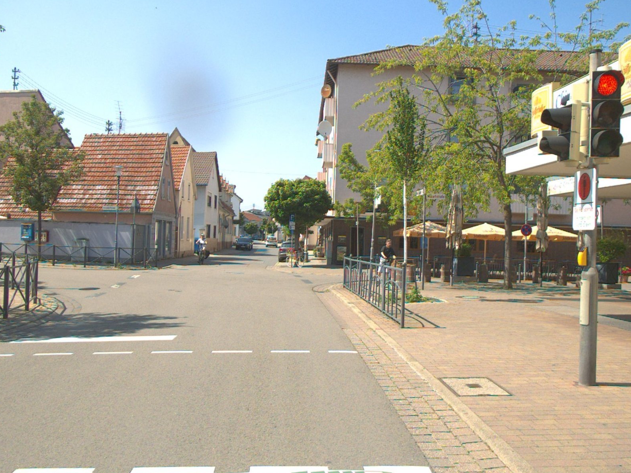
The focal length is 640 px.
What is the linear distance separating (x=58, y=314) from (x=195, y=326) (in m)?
4.13

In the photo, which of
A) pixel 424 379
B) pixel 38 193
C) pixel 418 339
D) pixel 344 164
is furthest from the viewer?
pixel 344 164

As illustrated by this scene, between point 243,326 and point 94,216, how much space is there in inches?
1167

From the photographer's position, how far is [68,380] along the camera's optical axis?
676cm

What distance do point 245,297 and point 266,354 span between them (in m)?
9.02

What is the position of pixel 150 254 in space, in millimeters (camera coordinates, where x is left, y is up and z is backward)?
(9518, -992, -36997)

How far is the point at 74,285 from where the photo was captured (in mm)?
20779

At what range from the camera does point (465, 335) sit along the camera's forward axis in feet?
32.0

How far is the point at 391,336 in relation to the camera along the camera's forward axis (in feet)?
31.9

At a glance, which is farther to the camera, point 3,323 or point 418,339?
point 3,323

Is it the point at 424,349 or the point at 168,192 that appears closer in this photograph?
the point at 424,349

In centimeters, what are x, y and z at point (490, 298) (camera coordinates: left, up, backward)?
(-426, -144, -1576)

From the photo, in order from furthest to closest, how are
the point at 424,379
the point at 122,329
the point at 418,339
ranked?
the point at 122,329 > the point at 418,339 > the point at 424,379

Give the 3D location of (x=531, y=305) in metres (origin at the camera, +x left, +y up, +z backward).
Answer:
(-4.64, -1.42, -13.86)

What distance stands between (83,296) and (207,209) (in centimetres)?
4072

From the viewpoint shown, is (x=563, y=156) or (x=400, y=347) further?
(x=400, y=347)

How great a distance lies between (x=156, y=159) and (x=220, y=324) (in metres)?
29.9

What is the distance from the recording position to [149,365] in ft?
24.3

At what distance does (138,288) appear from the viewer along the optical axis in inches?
786

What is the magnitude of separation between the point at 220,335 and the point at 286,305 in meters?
4.87

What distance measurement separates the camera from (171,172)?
1653 inches

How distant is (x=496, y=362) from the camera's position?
24.7 ft

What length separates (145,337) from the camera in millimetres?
9598
